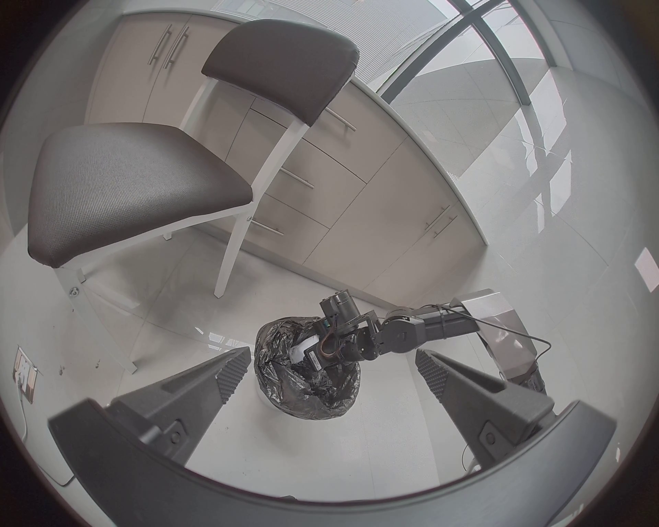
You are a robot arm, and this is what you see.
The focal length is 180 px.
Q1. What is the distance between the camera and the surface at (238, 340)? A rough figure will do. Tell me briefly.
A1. Relative to the camera, the surface at (238, 340) sits at a depth of 52 cm.

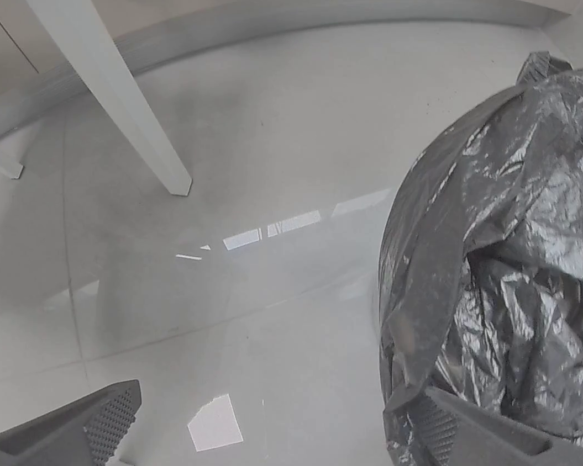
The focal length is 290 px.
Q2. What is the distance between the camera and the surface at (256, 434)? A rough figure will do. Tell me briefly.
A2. Relative to the camera, the surface at (256, 434) sits at a depth of 27 cm.

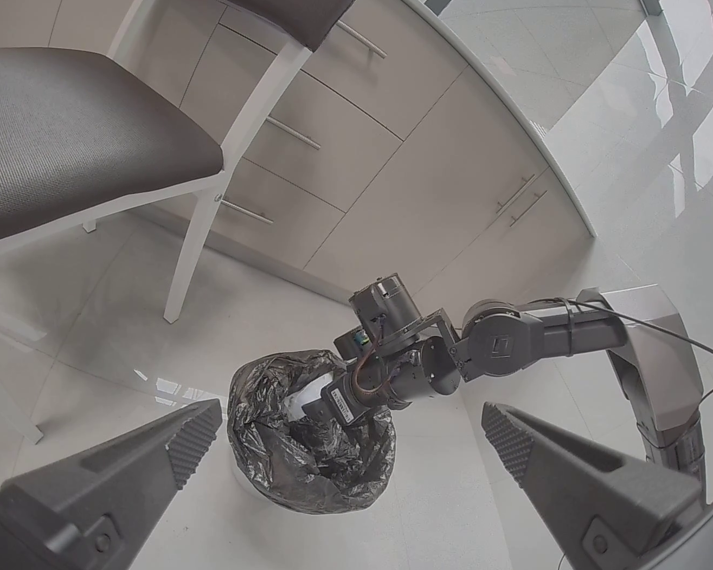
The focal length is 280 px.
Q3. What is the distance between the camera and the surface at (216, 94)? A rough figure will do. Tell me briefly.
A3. Relative to the camera, the surface at (216, 94) sits at a depth of 45 cm.

